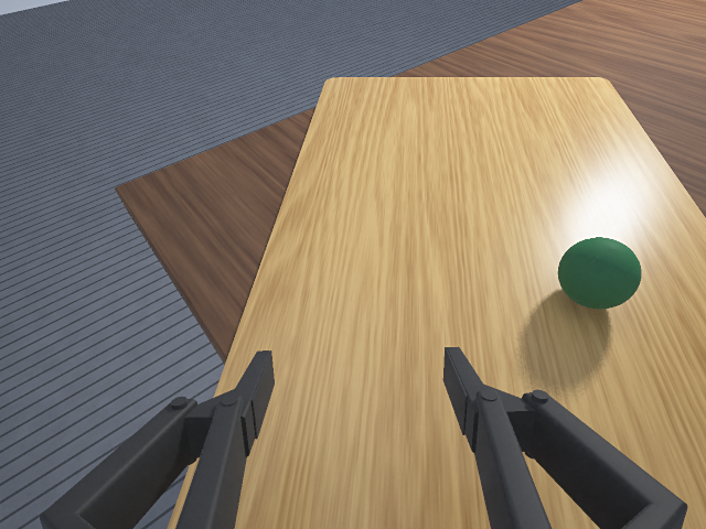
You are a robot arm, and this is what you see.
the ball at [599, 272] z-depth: 200 millimetres
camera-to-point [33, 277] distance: 1267 millimetres
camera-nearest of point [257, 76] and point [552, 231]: point [552, 231]
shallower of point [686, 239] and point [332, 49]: point [686, 239]
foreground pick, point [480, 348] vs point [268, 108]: point [480, 348]
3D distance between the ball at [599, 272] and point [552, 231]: 71 millimetres
